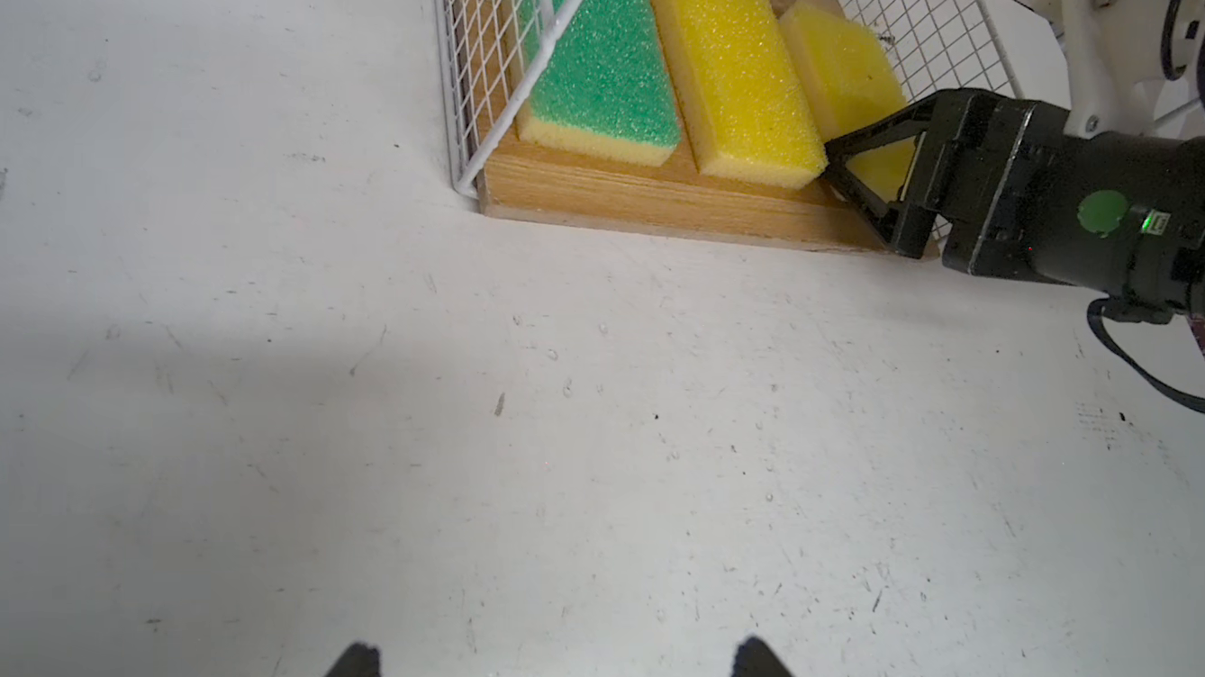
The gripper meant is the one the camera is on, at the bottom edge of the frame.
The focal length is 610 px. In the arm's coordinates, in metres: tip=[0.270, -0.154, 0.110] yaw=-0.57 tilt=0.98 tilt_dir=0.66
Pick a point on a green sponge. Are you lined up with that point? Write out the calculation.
Green sponge: at (601, 105)
Spot straight below the gripper: (390, 651)
Gap right in the picture ≈ 0.054 m
Gap up in the picture ≈ 0.182 m
Picture right, in the arm's axes = (cos(yaw), sin(yaw)) = (cos(-0.57), sin(-0.57)) = (0.842, -0.540)
Picture up, in the arm's axes = (-sin(yaw), cos(yaw)) = (0.540, 0.842)
Move = gap right × picture right + gap up × picture up = 0.054 × (0.842, -0.540) + 0.182 × (0.540, 0.842) = (0.144, 0.124) m
New position = tip + move = (0.270, -0.154) + (0.144, 0.124) = (0.414, -0.030) m
Distance to move = √(0.144² + 0.124²) = 0.190 m
Lined up (within 0.02 m)? 0.190 ≥ 0.02, so no
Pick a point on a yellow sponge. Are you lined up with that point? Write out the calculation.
Yellow sponge: at (746, 110)
Spot straight below the gripper: (390, 651)
Gap right in the picture ≈ 0.135 m
Gap up in the picture ≈ 0.211 m
Picture right, in the arm's axes = (cos(yaw), sin(yaw)) = (cos(-0.57), sin(-0.57)) = (0.842, -0.540)
Picture up, in the arm's axes = (-sin(yaw), cos(yaw)) = (0.540, 0.842)
Move = gap right × picture right + gap up × picture up = 0.135 × (0.842, -0.540) + 0.211 × (0.540, 0.842) = (0.228, 0.105) m
New position = tip + move = (0.270, -0.154) + (0.228, 0.105) = (0.498, -0.049) m
Distance to move = √(0.228² + 0.105²) = 0.251 m
Lined up (within 0.02 m)? 0.251 ≥ 0.02, so no
